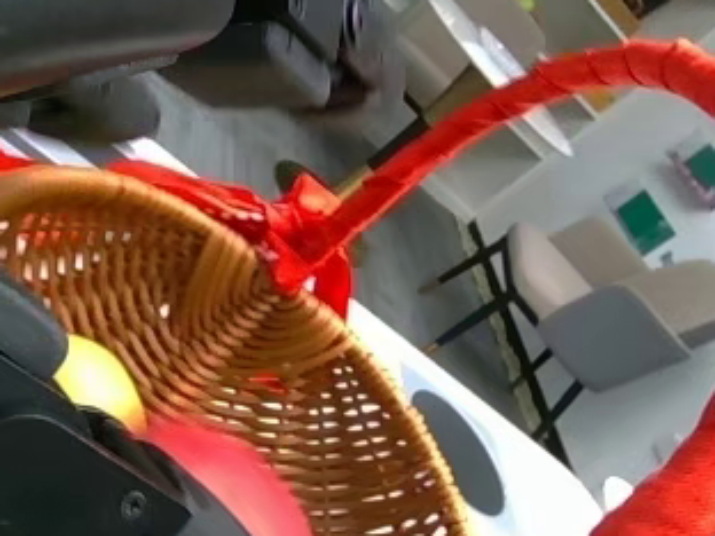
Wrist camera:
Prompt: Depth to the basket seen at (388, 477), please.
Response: 30 cm

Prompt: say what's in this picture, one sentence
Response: A tilted wrist-camera view of a wicker basket with a red-wrapped handle holding a yellow and a red item, with black robot parts at the edges and chairs in the background.

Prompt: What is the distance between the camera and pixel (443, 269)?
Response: 361 cm

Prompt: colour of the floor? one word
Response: Grey

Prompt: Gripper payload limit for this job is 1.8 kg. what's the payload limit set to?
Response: 1.8 kg

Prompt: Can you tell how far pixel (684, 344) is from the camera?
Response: 271 cm

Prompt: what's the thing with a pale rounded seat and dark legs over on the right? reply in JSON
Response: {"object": "chair"}

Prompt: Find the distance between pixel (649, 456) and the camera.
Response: 298 cm

